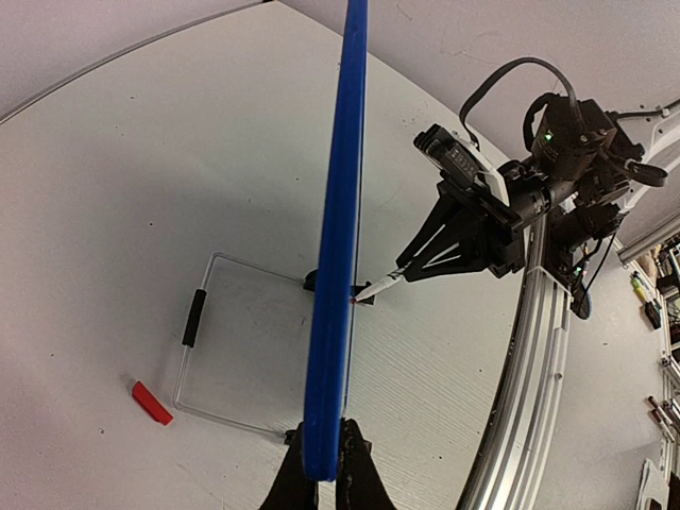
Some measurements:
The camera depth at the spot at (609,466) is 38.9 centimeters.
The direct distance between the spot at (530,410) and the spot at (609,466) works out to 24.7 centimeters.
In the real scene, the spot at (221,228) and the spot at (381,465) are separated by 28.8 centimeters, point to point.
